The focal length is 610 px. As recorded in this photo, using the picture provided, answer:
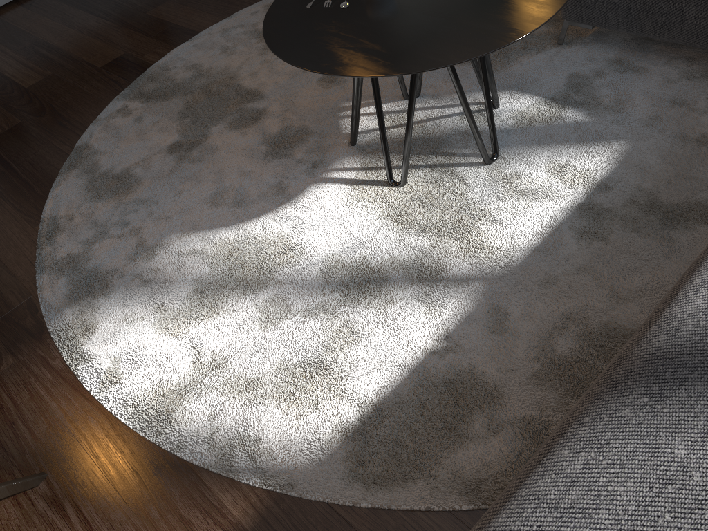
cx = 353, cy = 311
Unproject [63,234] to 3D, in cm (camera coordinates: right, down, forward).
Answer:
(-98, -26, 206)

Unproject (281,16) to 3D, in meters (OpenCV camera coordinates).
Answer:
(-0.21, -0.83, 1.73)

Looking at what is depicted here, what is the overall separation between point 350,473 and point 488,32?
107 centimetres

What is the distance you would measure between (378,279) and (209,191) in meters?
0.76

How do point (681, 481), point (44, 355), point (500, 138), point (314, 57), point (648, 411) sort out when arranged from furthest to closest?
point (500, 138)
point (44, 355)
point (314, 57)
point (648, 411)
point (681, 481)

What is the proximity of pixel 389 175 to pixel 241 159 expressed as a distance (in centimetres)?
58

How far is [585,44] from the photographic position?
219 centimetres

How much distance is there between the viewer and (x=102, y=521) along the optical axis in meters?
1.35

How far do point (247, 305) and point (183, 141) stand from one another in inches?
37.4

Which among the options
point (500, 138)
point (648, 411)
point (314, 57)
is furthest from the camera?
point (500, 138)

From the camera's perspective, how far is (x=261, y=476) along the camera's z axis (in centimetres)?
133

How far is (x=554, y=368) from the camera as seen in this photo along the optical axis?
1.36m

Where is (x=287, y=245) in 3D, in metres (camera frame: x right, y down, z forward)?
(-0.19, -0.20, 1.80)

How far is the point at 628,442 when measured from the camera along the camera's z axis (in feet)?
2.61

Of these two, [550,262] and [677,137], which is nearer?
[550,262]

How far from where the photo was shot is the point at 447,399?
53.8 inches

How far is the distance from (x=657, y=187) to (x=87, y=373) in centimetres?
162

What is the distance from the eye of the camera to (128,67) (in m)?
2.83

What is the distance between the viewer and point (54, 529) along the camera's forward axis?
1.36 metres

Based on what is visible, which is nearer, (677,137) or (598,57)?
(677,137)

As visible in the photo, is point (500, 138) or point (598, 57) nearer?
point (500, 138)

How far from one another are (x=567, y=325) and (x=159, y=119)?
1810 millimetres

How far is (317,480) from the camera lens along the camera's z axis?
4.27 ft
